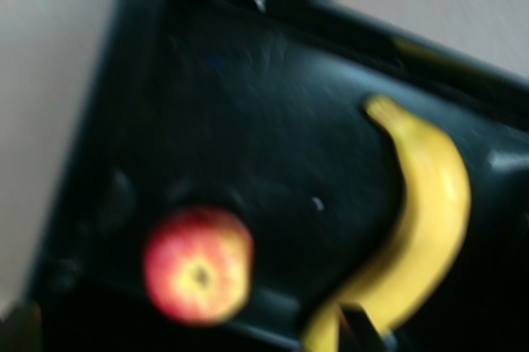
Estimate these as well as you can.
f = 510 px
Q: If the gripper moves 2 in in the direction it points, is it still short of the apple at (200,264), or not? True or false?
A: True.
